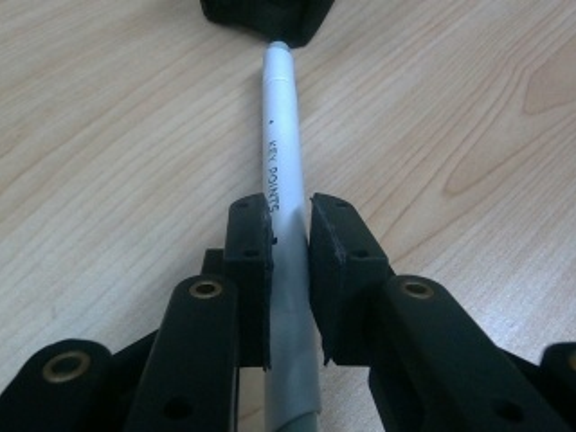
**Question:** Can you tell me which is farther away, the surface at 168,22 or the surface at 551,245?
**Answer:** the surface at 168,22

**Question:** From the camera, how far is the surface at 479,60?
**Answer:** 0.190 m

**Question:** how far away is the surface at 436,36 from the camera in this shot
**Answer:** 0.195 m

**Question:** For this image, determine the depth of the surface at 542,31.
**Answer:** 0.202 m

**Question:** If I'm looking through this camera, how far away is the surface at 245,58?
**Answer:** 0.180 m

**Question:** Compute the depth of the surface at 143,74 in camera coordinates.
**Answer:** 0.171 m

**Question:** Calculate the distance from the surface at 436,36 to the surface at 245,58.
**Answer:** 0.093 m

